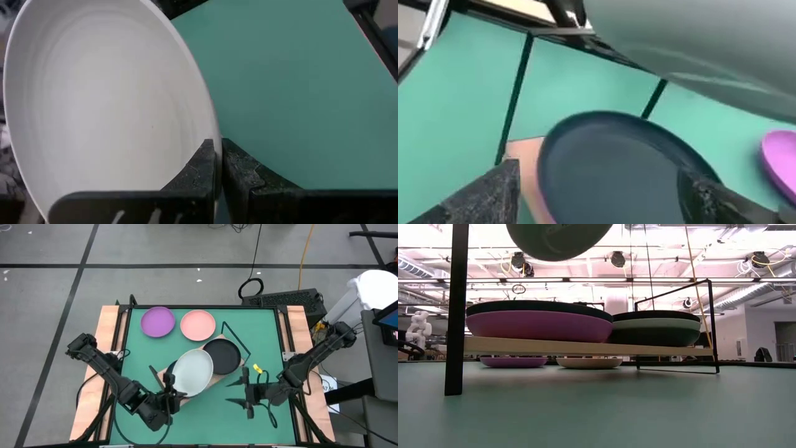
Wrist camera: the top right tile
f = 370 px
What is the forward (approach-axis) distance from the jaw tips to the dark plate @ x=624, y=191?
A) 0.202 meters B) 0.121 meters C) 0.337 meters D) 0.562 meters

A)

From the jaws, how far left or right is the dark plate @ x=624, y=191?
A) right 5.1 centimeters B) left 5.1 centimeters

A)

